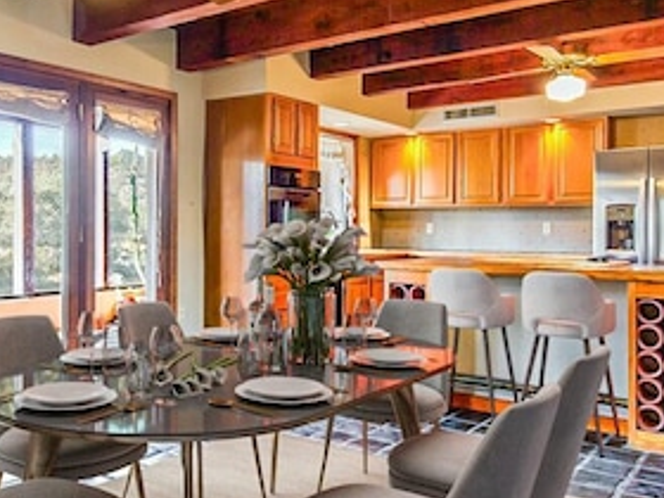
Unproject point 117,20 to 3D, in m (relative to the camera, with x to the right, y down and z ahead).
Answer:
(-1.31, -1.39, 4.17)

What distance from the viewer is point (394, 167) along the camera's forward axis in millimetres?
7476

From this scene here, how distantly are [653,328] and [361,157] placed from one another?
162 inches

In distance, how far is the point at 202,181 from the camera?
543 centimetres

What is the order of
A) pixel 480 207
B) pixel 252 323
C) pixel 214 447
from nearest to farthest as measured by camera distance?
pixel 252 323 < pixel 214 447 < pixel 480 207

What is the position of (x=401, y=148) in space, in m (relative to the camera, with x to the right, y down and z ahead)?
(0.70, -1.05, 7.42)

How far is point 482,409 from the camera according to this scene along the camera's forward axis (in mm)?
4621

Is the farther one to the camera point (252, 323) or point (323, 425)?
point (323, 425)

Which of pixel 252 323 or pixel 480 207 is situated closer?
pixel 252 323

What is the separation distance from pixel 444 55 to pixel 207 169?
6.38 feet

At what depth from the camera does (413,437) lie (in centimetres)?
245

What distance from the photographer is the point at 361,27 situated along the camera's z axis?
13.7 ft

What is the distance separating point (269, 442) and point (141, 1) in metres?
2.63

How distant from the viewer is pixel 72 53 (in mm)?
4401

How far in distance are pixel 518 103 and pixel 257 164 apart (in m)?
2.81

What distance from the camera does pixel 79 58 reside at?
14.6 feet

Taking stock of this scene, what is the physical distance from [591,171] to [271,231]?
4.83m

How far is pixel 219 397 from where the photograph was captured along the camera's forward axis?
1.91m

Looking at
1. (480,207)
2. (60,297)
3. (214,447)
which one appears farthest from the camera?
(480,207)

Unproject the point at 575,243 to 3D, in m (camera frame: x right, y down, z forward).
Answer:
(2.28, -0.06, 6.94)

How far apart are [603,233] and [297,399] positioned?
4859mm

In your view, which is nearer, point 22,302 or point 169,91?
point 22,302

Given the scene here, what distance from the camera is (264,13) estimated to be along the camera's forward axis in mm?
4589
